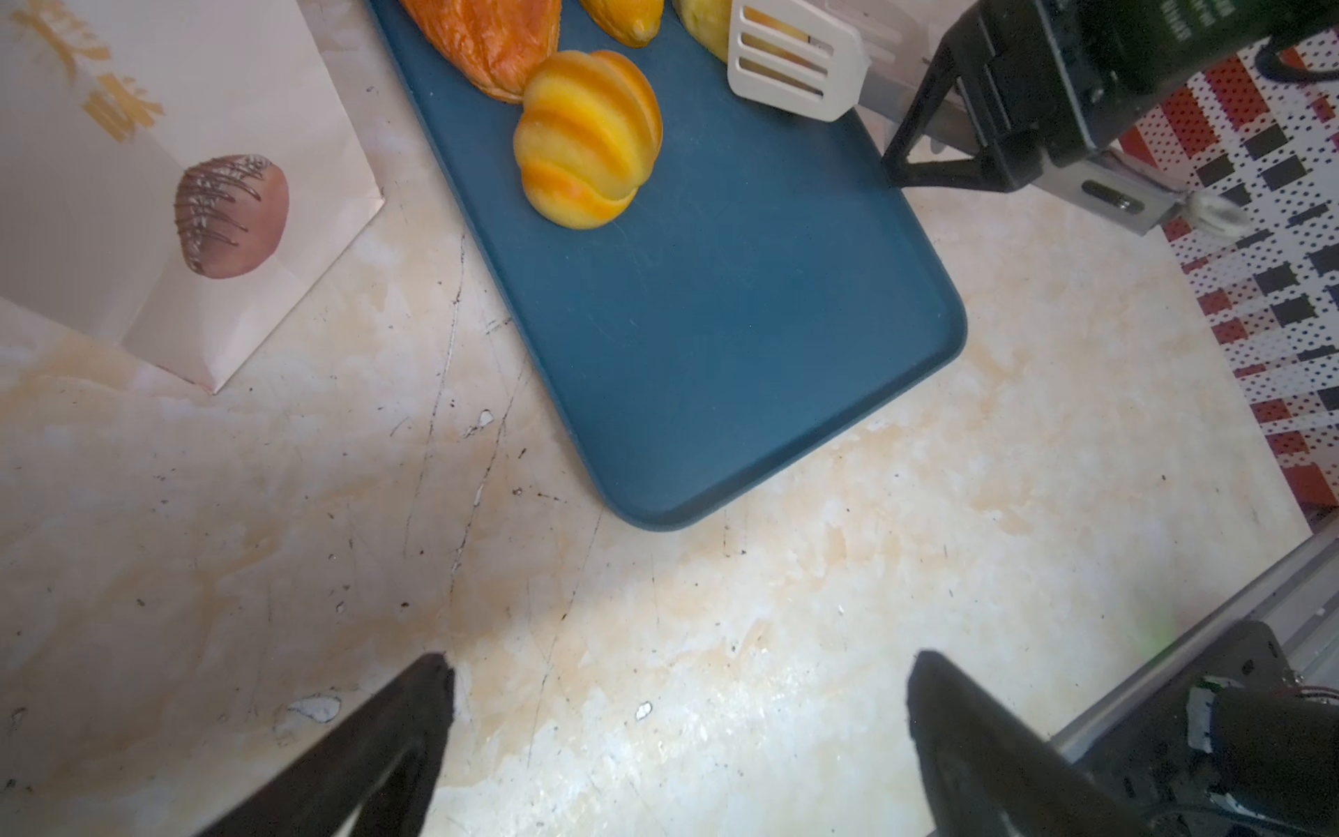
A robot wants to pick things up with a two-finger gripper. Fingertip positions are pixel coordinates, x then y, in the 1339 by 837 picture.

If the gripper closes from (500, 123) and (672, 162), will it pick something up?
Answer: Yes

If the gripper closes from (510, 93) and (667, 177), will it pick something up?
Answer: Yes

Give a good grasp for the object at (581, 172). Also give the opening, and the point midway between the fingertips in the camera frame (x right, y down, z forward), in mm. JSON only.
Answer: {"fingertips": [[497, 118], [674, 174]], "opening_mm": 90, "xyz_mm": [-46, -126, 240]}

